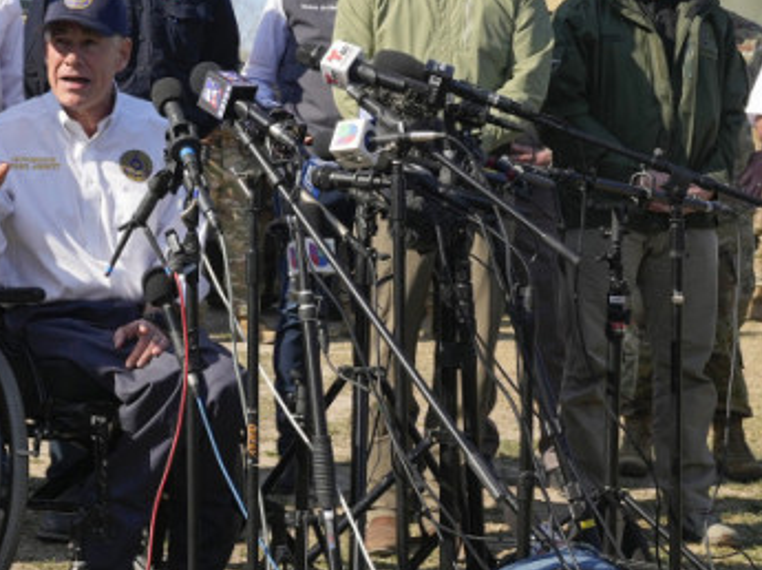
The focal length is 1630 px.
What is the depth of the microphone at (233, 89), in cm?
348.4
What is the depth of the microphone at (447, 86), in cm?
375.2
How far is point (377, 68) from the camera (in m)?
3.670
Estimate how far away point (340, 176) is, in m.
3.549
